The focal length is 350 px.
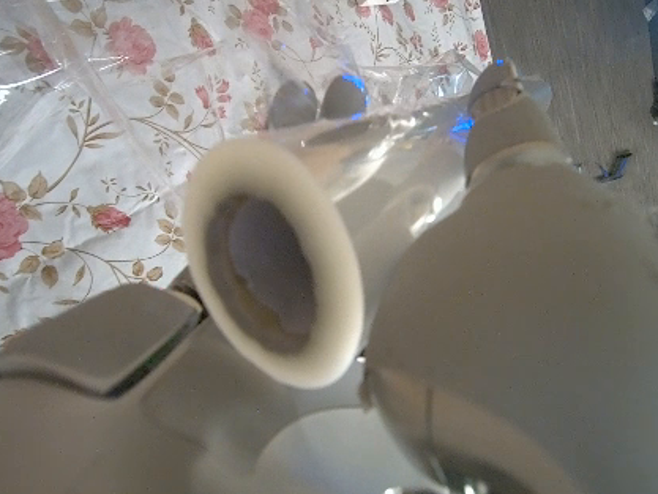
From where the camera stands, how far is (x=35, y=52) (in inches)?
16.94

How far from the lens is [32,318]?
0.42 metres

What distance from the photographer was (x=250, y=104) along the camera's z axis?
585mm

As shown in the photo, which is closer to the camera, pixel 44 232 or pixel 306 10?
pixel 44 232

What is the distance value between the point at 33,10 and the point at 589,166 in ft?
6.80

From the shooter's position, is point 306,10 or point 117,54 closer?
point 117,54

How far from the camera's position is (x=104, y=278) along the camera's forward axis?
1.510 feet

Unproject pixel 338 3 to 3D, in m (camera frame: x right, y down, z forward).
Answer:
(0.021, -0.456, 0.727)

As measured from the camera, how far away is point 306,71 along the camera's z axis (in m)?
0.66

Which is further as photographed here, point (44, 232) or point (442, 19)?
point (442, 19)

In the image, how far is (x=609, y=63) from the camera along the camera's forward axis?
151.4 centimetres

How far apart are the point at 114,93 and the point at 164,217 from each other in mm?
158

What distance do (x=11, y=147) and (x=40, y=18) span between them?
0.15m

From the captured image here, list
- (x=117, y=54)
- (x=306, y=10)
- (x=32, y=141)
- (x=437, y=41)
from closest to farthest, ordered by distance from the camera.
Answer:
(x=32, y=141)
(x=117, y=54)
(x=306, y=10)
(x=437, y=41)

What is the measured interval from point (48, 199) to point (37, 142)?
0.202 feet

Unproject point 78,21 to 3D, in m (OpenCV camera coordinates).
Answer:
(-0.310, -0.258, 0.456)

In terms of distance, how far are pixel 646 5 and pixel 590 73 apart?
0.856ft

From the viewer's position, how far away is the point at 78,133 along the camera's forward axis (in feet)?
1.50

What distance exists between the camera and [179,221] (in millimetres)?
526

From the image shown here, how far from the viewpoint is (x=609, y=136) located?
1606 mm

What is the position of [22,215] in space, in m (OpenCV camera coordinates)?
(-0.355, -0.033, 0.423)

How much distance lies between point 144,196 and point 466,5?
988 mm

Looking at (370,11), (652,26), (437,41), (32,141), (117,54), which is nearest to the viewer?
(32,141)
